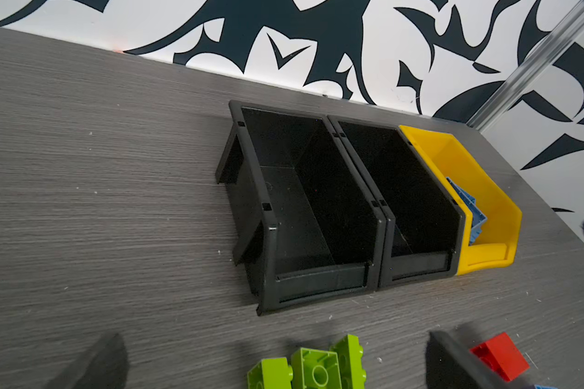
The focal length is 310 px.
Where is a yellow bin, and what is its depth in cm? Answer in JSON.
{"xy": [443, 154], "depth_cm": 46.6}
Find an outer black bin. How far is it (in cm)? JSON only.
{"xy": [308, 217], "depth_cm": 35.7}
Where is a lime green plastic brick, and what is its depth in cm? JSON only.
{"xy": [314, 384], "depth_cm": 21.8}
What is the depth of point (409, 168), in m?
0.382
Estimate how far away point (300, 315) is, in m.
0.275
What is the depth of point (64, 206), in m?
0.259
